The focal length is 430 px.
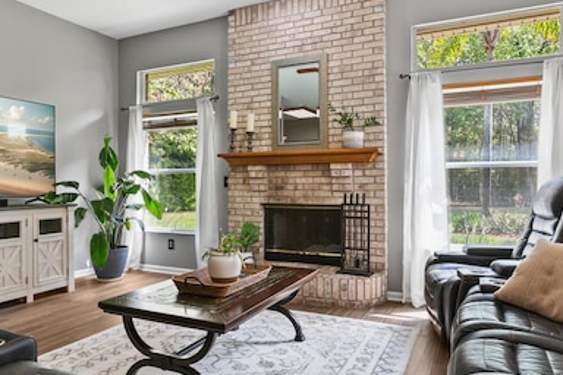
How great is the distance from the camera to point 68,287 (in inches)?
172

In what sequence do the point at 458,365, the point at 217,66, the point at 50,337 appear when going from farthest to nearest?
the point at 217,66
the point at 50,337
the point at 458,365

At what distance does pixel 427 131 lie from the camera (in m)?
3.88

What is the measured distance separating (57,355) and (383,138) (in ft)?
10.3

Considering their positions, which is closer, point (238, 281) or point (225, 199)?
point (238, 281)

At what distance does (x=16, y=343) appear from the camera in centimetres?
162

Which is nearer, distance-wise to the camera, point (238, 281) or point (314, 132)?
point (238, 281)

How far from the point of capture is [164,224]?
5379mm

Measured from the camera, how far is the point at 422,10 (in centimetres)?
401

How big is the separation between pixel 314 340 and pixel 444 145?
2109mm

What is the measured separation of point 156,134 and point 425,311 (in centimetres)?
373

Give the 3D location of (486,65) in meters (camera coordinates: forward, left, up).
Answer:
(3.74, -1.73, 1.05)

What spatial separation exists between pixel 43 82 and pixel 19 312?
8.11 feet

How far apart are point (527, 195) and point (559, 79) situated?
961mm

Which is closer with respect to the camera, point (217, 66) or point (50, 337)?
point (50, 337)

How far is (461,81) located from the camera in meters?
3.86

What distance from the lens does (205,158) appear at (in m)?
4.91

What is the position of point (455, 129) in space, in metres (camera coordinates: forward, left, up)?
(4.00, -1.57, 0.53)

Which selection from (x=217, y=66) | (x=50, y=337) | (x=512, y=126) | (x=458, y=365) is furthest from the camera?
(x=217, y=66)

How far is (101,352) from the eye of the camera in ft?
9.17

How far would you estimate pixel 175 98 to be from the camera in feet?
17.3

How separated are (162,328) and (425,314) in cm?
216

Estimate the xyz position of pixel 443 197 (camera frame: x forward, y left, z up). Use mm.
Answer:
(3900, -1423, -79)
